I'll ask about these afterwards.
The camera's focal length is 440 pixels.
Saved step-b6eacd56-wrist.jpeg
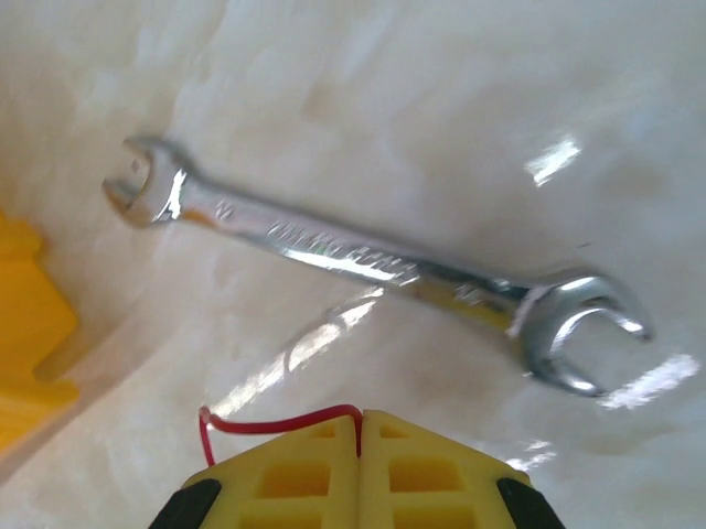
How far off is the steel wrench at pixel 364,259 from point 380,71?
1.9 in
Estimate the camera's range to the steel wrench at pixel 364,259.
4.5 in
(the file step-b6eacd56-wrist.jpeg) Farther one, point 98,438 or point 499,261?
point 98,438
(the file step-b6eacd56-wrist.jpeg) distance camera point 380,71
4.4 in
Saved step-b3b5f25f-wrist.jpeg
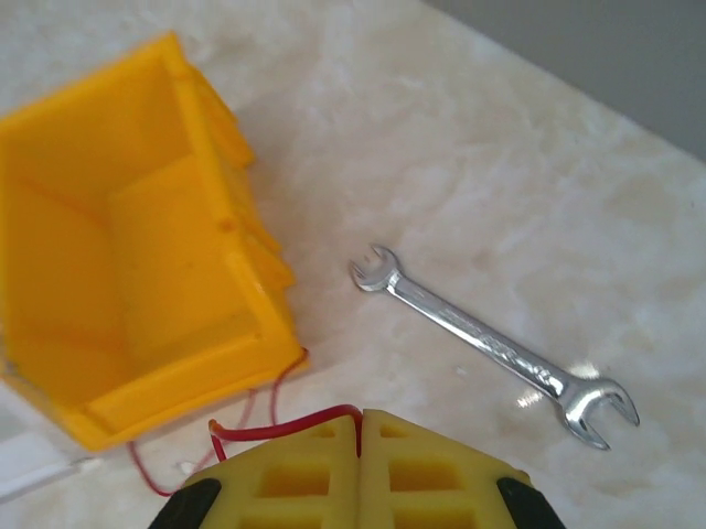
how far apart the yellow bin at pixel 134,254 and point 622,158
11.4 in
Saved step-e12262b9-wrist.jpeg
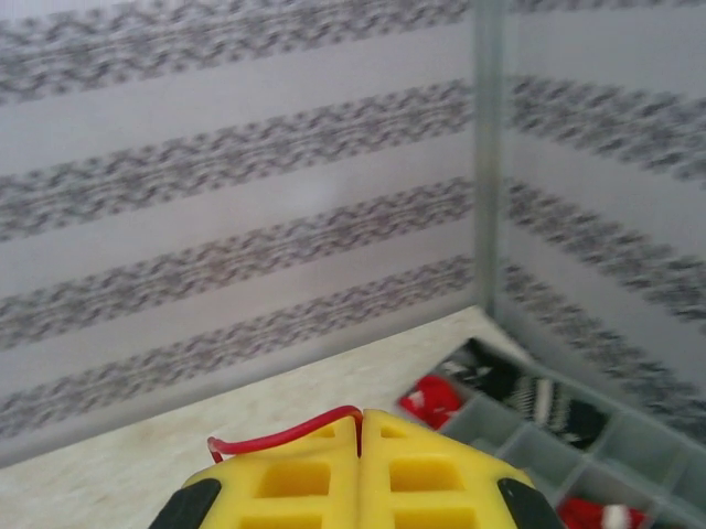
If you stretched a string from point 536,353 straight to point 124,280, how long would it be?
23.5 in
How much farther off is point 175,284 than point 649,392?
3.7 in
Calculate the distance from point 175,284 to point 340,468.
21.9 in
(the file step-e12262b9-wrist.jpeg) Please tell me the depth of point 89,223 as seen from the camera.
19.9 in
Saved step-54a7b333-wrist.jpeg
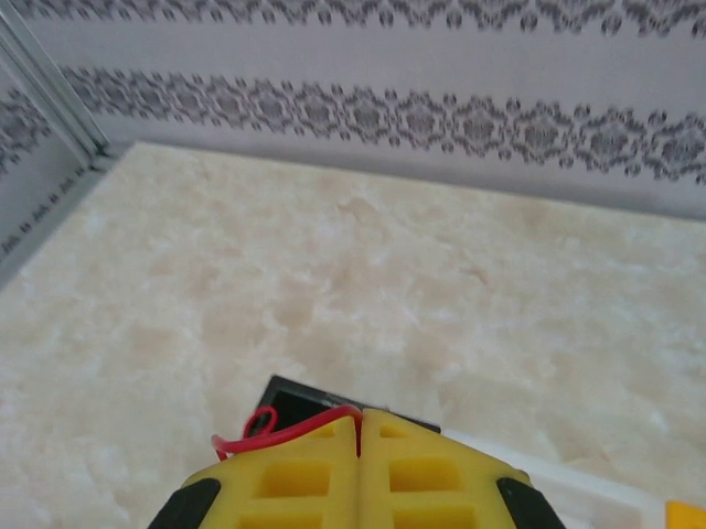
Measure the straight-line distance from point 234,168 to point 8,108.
12.1 in
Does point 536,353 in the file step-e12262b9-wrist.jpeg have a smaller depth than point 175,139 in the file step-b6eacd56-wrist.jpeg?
no
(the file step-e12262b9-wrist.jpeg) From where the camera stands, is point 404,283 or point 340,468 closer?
point 340,468
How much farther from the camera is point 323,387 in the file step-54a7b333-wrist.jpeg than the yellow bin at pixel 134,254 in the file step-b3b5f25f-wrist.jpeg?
3.9 in
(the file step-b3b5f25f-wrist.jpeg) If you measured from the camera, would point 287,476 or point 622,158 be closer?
point 287,476
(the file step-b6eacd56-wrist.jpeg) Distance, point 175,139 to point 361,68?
2.3 in
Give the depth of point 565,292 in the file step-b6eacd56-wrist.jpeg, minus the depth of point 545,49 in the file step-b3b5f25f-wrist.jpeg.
-5.3 in
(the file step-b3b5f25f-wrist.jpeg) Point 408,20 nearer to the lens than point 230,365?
no
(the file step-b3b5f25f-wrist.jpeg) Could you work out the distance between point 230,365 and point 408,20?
9.6 in
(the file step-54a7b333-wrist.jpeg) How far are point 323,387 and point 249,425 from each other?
4.1 in
